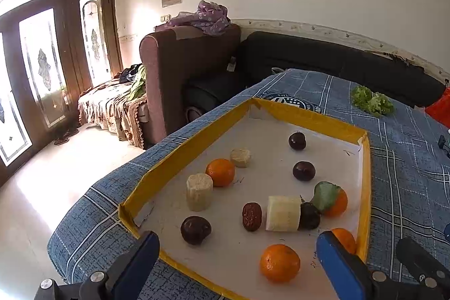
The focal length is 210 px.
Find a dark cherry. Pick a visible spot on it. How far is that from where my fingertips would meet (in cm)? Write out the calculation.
Where the fingertips would meet: at (238, 228), depth ≈ 13.1 cm
Dark cherry: at (303, 170), depth ≈ 24.9 cm
Ahead = object depth - fingertip depth = 24.9 - 13.1 = 11.8 cm
Right of the fingertips ≈ 8.2 cm
Down from the fingertips ≈ -3.9 cm
Straight-line distance = sqrt(ahead^2 + right^2 + down^2) = sqrt(11.8^2 + 8.2^2 + (-3.9)^2) = 14.9 cm
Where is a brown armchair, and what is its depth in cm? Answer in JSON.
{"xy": [176, 54], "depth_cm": 110.7}
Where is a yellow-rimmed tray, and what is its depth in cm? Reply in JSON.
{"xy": [223, 264], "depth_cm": 17.4}
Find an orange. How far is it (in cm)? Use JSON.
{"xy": [279, 261], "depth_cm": 15.0}
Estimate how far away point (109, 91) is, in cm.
172.0
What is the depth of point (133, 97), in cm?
146.2
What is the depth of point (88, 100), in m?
1.70
